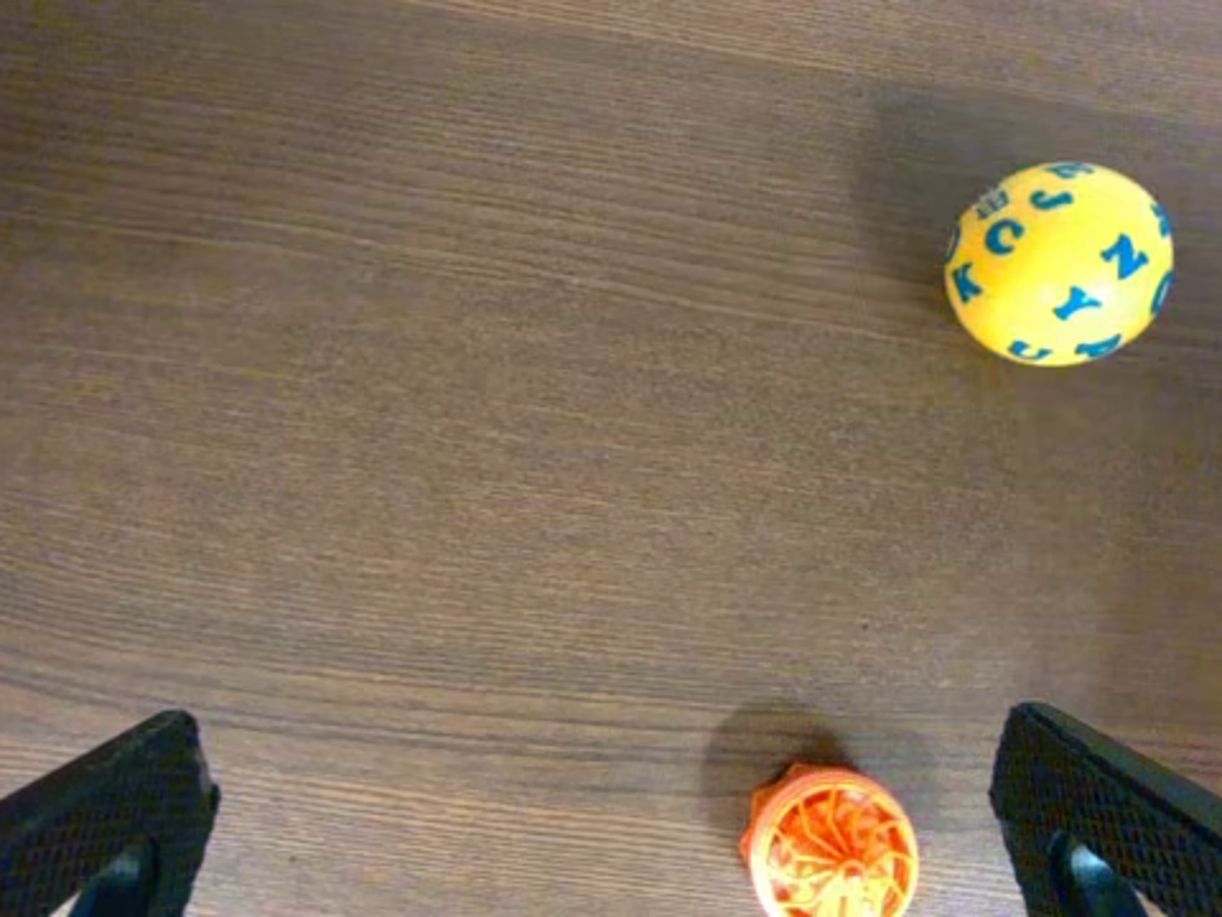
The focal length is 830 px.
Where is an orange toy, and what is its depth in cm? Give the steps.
Position in the image: (831, 849)
Edge pixels: (742, 840), (915, 840)
Span in the image = 915 - 742 = 173 px
True span ≈ 5.3 cm
Distance from the camera = focal length × true span / span in the image = 830 × 5.3 / 173 = 25.4 cm
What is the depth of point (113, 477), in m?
0.28
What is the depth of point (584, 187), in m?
0.31
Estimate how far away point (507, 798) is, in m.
0.27
